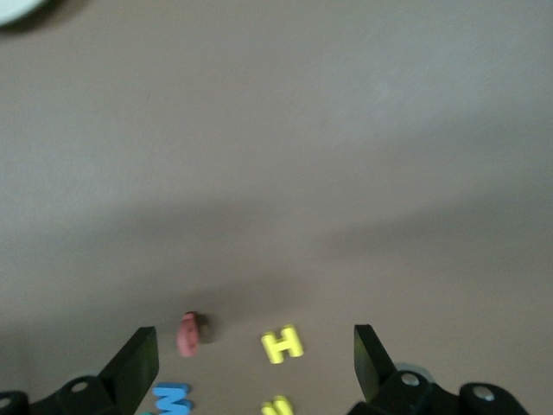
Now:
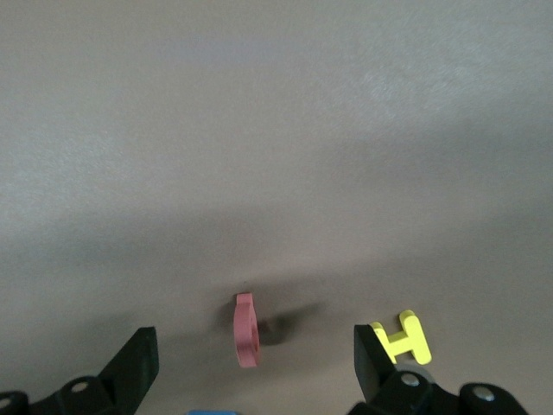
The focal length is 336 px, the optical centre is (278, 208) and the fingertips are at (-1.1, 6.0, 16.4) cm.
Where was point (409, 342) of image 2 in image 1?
[288, 343]
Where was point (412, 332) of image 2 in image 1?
[291, 337]
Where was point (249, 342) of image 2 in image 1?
[189, 343]
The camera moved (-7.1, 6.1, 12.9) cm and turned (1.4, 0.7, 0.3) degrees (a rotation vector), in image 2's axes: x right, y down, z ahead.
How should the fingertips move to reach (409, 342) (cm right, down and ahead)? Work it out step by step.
Same point in image 1: (288, 343)
Lens distortion: small
Corrected for the turn = (288, 343) rotated by (-1.4, -0.7, -0.3) degrees = (285, 353)
Shift in x = 285 - 409 = -124 px
Pixels from centre = 285 - 278 = 7 px
Depth = (focal length * move right - pixels from centre * move ahead) / shift = (336 * (-7.1) - 7 * 12.9) / (-124) = (-2385.6 - 90.3) / (-124) = -2475.9 / (-124) = 20.0 cm
Right of the camera ≈ 7.9 cm
Down from the camera ≈ 8.1 cm
From the fingertips = (right, down, depth) - fingertips = (7.9, 8.1, 20.0) - (-1.1, 6.0, 16.4) = (9.0, 2.1, 3.6) cm
Is that point where the fingertips would close? no
